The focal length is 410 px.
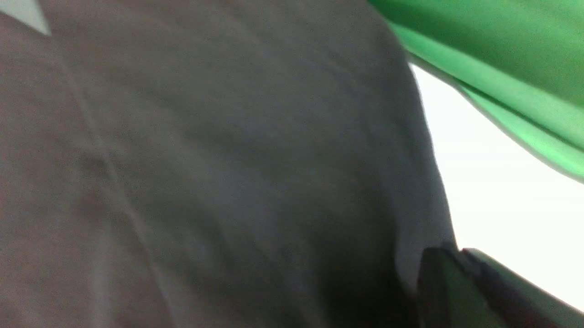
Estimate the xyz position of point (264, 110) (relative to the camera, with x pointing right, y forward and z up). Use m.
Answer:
(-0.019, 0.212, 0.032)

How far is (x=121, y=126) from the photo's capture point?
0.214 meters

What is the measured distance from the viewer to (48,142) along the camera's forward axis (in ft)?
0.700

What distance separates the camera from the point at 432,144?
8.00 inches

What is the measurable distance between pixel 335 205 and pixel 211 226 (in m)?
0.061

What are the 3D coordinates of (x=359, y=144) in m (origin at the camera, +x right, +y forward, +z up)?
(0.030, 0.208, 0.014)

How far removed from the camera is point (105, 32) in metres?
0.227

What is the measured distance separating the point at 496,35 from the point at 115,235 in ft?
0.665

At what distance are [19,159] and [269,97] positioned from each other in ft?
0.428

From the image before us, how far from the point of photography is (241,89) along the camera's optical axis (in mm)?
215

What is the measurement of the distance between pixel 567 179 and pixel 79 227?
0.234m

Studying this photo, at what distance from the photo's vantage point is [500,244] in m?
0.191

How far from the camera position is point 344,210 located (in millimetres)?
202

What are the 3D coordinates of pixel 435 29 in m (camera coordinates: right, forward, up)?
(0.066, 0.203, 0.069)

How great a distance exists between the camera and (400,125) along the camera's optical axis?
207 mm

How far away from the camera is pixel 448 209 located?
19.6cm
